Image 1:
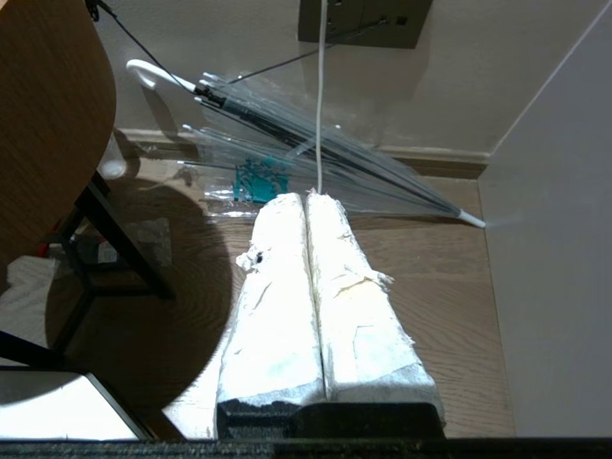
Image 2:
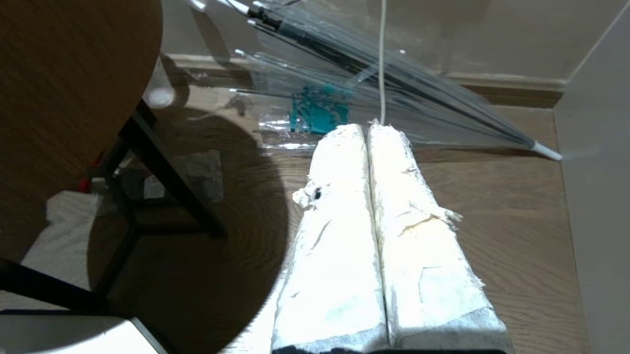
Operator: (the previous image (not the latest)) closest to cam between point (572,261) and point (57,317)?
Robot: Point (572,261).
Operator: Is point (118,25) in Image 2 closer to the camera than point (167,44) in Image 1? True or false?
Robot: True.
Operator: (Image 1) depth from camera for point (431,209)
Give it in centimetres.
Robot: 80.9 centimeters.
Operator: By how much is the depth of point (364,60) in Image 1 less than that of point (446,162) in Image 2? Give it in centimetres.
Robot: 12.8 centimeters.
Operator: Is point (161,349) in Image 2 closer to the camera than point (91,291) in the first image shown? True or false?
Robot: True.
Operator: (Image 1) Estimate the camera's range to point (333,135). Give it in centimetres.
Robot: 72.1 centimeters.
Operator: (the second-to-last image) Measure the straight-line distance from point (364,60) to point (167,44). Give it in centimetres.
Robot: 30.2 centimeters.
